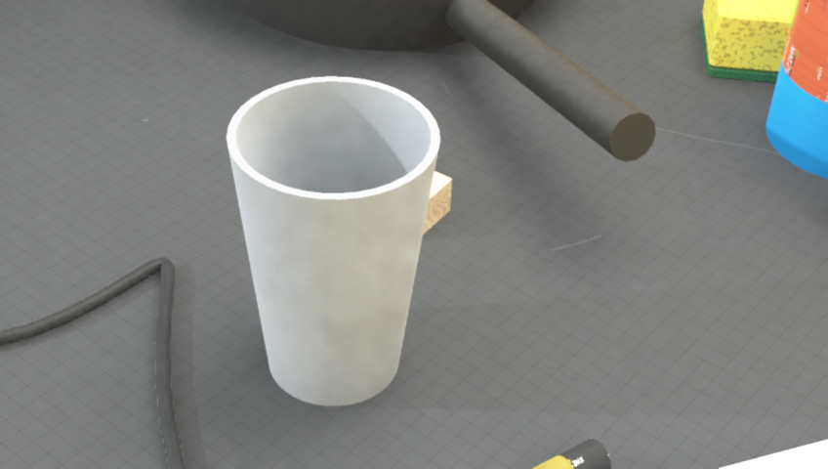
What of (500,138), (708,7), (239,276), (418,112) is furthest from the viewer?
(708,7)

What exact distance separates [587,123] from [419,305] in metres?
0.10

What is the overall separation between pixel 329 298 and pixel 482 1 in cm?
25.0

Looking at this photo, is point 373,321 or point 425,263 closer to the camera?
point 373,321

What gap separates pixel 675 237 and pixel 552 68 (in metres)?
0.10

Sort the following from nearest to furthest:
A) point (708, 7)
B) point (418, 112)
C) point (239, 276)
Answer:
point (418, 112)
point (239, 276)
point (708, 7)

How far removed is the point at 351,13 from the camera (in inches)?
27.24

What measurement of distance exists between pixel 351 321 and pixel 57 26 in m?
0.33

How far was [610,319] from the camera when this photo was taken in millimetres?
565

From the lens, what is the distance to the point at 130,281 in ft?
1.85

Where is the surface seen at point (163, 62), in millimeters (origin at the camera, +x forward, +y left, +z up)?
(708, 132, 91)

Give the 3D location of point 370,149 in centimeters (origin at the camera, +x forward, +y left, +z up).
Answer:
(51.1, 1.6, 3.2)

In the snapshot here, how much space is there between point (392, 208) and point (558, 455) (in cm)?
11.2

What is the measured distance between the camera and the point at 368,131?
0.51 meters

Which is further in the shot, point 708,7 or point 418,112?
point 708,7

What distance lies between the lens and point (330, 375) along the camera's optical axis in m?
0.51

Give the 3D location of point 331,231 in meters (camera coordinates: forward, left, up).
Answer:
(0.454, 0.028, 0.001)

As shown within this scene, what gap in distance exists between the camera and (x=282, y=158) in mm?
508

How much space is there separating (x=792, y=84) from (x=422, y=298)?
0.21 metres

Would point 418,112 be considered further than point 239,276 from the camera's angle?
No

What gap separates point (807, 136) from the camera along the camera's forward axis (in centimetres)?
64.4

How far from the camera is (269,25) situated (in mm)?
737

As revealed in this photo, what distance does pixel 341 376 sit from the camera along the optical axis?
1.669 ft
